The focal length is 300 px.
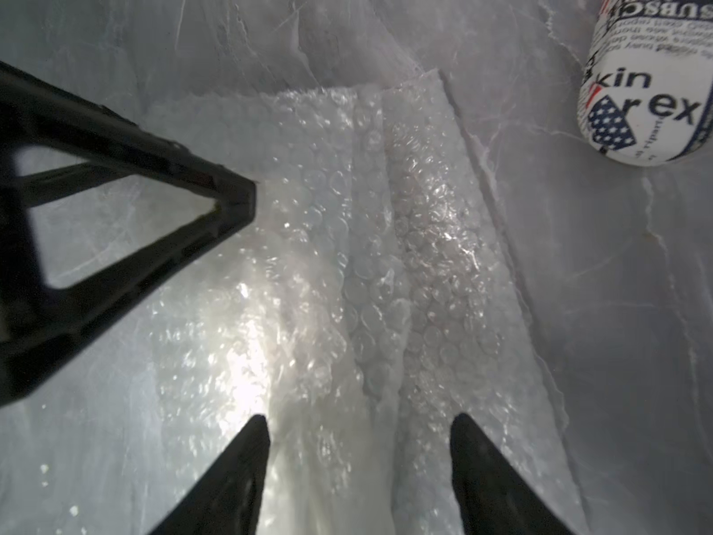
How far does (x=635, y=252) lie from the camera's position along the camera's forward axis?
0.174m

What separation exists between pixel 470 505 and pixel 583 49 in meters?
0.240

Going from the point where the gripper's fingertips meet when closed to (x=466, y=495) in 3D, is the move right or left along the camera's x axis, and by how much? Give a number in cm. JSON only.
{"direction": "right", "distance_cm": 3.3}

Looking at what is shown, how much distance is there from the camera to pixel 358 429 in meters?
0.164

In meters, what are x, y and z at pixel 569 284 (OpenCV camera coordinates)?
(0.119, 0.009, 0.172)

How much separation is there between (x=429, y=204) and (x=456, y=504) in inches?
5.95

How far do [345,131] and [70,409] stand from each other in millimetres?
218

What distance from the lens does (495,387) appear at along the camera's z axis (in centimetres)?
16.7

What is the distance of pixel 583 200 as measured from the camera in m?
0.177

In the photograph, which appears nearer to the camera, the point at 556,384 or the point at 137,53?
the point at 556,384

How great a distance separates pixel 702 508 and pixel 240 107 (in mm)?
325

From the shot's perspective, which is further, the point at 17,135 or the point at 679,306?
the point at 679,306

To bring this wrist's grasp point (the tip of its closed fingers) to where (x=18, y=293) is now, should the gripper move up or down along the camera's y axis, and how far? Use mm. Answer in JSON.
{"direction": "up", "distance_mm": 43}

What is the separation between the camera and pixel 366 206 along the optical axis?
176mm

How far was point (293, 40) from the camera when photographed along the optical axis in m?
0.188

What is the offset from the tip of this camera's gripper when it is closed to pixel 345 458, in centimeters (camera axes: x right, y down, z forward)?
(-0.4, 4.7, 6.7)

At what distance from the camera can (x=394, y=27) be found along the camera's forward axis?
18.8cm

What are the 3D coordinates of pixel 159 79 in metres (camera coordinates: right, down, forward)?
(-0.126, -0.112, 0.185)

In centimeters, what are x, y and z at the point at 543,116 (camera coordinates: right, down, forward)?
(11.3, -8.5, 18.2)

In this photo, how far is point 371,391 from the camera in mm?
166

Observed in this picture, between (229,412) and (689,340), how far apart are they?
25.4 centimetres

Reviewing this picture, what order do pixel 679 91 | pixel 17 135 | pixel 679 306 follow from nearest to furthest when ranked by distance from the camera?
pixel 17 135, pixel 679 91, pixel 679 306

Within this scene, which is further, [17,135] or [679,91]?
[679,91]

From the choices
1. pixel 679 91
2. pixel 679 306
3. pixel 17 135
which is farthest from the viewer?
pixel 679 306

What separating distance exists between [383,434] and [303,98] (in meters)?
0.189

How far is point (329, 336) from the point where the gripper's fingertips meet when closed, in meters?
0.075

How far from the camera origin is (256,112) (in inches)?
7.18
